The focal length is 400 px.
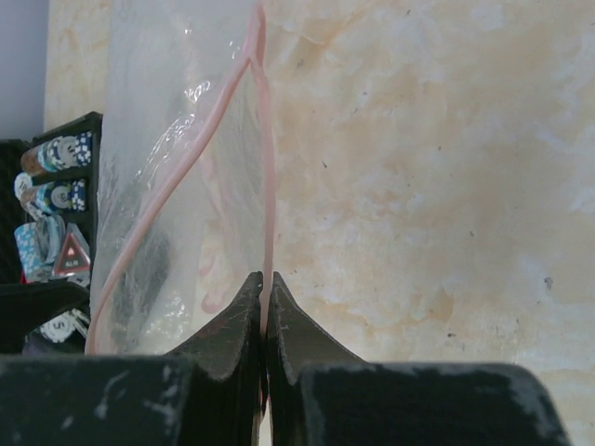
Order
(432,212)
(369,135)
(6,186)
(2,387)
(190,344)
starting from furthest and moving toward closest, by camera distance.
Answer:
(6,186) > (369,135) > (432,212) > (190,344) > (2,387)

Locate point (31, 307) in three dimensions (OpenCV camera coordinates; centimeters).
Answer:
(-10.2, 3.2, 14.8)

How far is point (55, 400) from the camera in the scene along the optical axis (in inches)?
1.18

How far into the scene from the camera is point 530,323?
8.50 inches

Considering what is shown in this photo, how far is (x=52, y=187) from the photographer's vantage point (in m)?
0.465

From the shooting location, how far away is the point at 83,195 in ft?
1.443

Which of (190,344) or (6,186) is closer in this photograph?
(190,344)

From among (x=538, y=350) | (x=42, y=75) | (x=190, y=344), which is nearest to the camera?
(x=190, y=344)

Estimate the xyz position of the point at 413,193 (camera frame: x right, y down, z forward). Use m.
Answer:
(0.072, -0.018, 0.256)

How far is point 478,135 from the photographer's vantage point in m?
0.233

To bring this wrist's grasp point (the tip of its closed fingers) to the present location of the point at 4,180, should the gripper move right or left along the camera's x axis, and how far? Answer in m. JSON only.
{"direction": "left", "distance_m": 0.408}

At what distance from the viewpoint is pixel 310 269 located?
1.003 feet

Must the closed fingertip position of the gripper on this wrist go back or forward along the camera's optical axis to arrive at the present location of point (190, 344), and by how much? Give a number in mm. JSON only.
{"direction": "back", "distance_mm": 67}

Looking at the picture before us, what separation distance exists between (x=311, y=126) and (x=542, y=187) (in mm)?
158

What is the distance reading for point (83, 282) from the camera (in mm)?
436

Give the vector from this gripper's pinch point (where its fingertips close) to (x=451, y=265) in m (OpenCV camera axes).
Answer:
(0.102, 0.004, 0.093)

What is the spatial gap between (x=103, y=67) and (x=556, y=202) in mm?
531

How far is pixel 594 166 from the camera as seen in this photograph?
0.200 meters

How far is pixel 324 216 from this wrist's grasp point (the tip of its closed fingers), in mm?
155

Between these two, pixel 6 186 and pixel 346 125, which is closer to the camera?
pixel 346 125

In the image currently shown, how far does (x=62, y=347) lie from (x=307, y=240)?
1.185 ft

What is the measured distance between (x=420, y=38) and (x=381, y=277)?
0.153m

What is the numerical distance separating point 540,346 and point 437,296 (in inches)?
2.24

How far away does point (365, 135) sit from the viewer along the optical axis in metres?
0.277

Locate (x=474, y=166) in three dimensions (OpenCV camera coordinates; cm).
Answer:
(10.1, -3.2, 23.4)

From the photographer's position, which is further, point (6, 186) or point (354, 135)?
point (6, 186)

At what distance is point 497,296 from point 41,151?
0.504m
